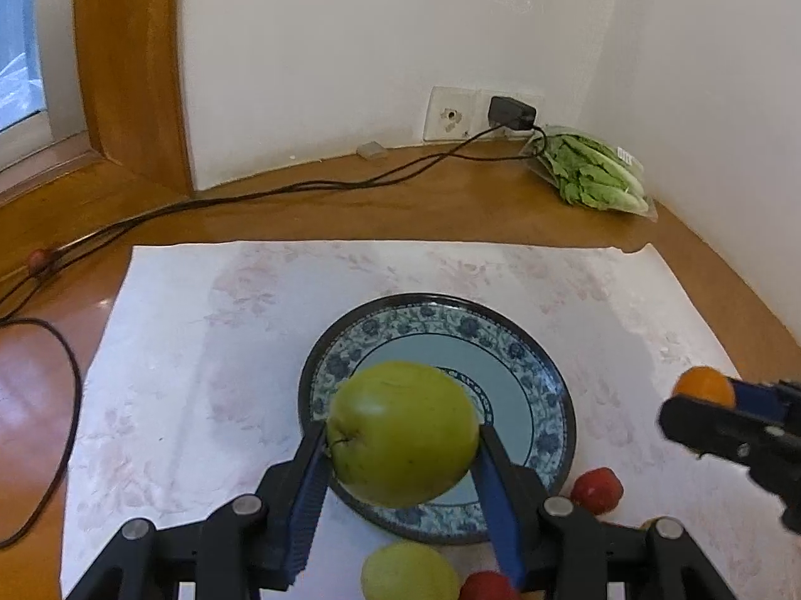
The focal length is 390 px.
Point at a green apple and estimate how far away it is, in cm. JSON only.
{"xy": [402, 424], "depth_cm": 9.3}
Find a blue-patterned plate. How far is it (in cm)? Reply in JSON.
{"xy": [516, 390], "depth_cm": 25.6}
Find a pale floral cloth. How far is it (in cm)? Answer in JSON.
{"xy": [189, 407], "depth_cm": 21.1}
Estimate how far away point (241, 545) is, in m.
0.06
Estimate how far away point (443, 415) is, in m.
0.10
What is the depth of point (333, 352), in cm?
24.2
